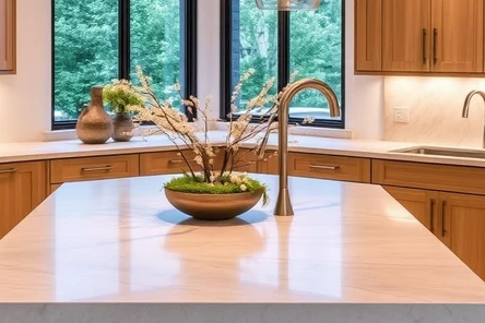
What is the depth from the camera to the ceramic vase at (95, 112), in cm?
555.9
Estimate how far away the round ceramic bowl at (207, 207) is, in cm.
273.4
